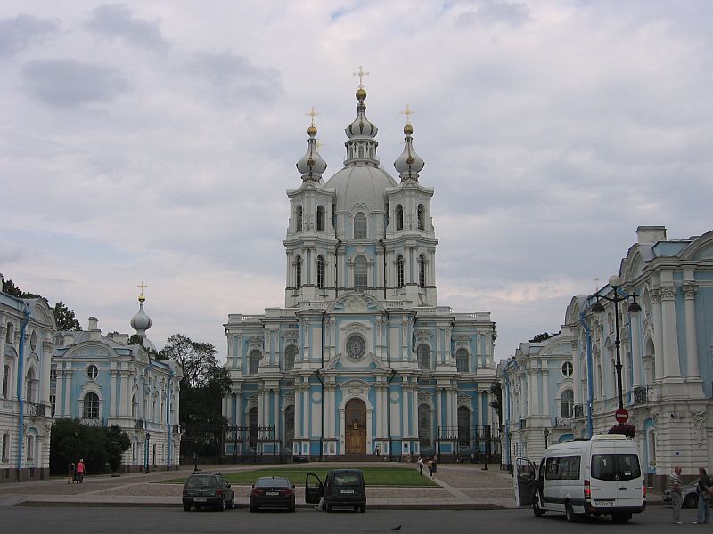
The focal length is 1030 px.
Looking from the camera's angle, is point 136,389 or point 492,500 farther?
point 136,389

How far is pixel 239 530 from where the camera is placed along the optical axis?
23266 millimetres

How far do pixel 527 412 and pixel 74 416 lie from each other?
3058 centimetres

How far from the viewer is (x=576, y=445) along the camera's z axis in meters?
27.6

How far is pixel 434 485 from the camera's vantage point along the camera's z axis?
4688 cm

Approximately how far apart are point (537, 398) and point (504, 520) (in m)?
37.8

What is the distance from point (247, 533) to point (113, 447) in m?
46.8

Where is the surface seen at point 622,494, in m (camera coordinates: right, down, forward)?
(6.79, 5.81, 26.22)

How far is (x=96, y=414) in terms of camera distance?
70.5 metres

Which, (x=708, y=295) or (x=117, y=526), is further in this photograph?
(x=708, y=295)

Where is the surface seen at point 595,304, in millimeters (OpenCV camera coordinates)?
(8435, 1335, 36219)

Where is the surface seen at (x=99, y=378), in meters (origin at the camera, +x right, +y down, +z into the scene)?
(-17.59, 7.65, 70.31)

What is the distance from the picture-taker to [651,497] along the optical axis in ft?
123

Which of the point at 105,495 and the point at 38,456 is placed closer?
the point at 105,495

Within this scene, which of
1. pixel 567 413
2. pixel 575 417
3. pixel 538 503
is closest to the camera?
pixel 538 503

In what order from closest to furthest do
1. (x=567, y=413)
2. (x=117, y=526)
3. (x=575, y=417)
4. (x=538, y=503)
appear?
(x=117, y=526) → (x=538, y=503) → (x=575, y=417) → (x=567, y=413)

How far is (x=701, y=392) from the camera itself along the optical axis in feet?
126

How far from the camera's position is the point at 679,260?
1535 inches

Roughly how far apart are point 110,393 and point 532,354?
93.6 feet

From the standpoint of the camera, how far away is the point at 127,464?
232 ft

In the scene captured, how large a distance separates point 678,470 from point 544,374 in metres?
35.9

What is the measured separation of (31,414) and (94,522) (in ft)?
97.2

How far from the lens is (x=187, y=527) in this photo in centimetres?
2430
